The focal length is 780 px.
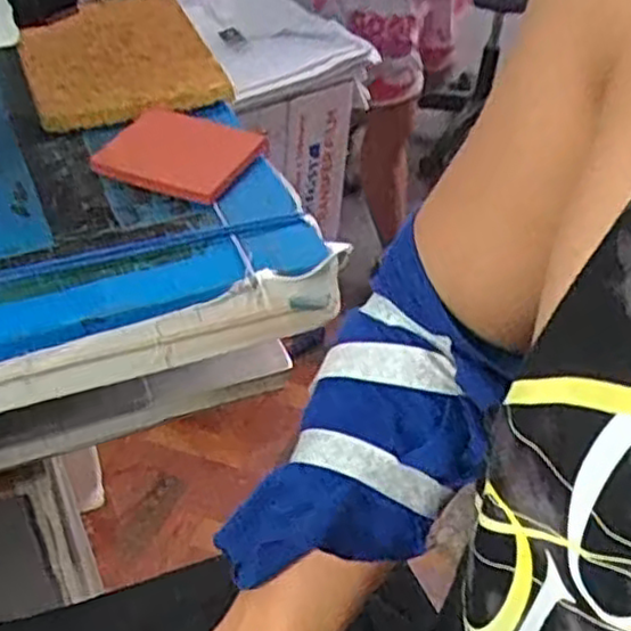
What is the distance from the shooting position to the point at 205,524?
1518mm

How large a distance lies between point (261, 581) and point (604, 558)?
0.19m

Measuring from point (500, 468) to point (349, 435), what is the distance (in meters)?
0.11

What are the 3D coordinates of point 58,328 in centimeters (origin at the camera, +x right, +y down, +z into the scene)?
(-14.0, 1.0, 43.1)

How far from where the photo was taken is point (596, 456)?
0.22m

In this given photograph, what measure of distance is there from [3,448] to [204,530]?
3.368 ft

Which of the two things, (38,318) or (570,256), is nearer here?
(570,256)

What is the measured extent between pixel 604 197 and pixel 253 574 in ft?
0.79

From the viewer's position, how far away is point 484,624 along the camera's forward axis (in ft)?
0.99

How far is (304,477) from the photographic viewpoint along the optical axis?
14.39 inches

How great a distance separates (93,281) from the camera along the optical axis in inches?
18.12

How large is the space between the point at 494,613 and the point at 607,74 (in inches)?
7.52

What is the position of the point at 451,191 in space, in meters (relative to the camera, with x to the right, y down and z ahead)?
(0.060, -0.051, 0.358)

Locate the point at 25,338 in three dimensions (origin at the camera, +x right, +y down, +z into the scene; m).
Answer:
(-0.156, 0.015, 0.425)

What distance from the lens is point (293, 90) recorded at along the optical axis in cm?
148.3

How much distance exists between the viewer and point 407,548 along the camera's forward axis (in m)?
0.37

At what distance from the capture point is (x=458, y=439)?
352 mm

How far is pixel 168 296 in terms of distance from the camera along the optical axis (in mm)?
452

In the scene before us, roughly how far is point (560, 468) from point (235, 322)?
0.914ft
